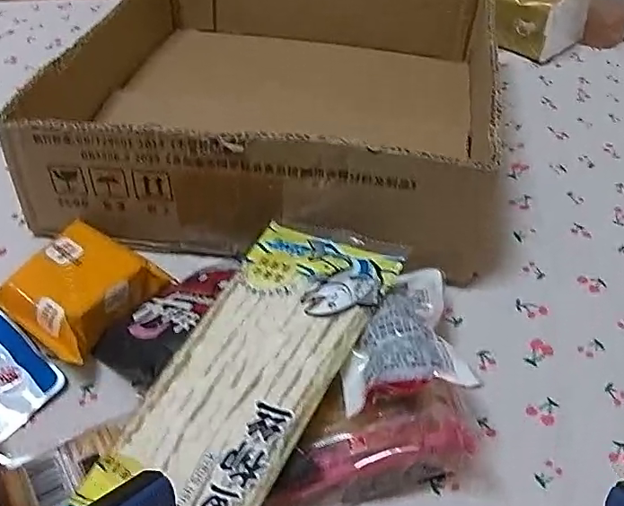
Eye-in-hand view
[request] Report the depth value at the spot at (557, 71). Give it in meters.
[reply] 0.531 meters.
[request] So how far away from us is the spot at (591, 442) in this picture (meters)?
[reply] 0.274 meters.
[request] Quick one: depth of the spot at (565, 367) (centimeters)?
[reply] 30.6 centimeters.
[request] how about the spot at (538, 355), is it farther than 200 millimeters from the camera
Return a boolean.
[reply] True
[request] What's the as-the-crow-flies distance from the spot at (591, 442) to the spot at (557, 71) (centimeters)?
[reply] 36.3 centimeters.
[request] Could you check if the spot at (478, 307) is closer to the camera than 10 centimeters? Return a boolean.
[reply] False
